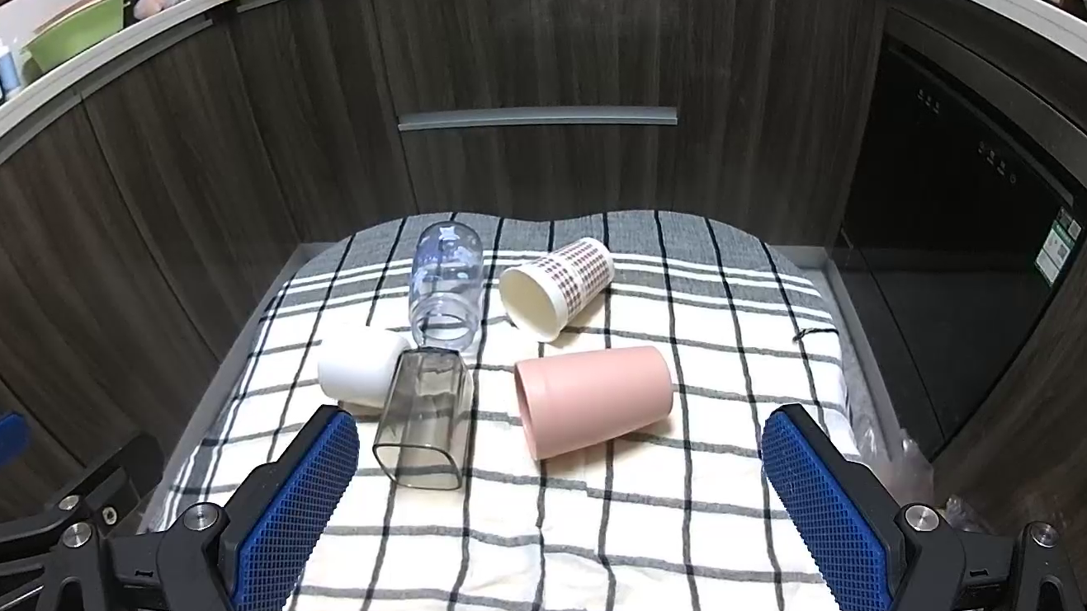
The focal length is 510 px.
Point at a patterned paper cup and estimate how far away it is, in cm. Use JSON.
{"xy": [555, 285], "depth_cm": 42.4}
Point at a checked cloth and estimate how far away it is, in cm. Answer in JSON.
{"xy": [551, 566], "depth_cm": 29.3}
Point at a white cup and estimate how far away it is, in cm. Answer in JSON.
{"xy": [357, 368], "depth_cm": 36.9}
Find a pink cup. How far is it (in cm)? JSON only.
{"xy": [593, 401], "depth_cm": 33.5}
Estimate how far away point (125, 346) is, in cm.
65.9
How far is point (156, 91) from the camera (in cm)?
70.8
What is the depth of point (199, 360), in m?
0.876
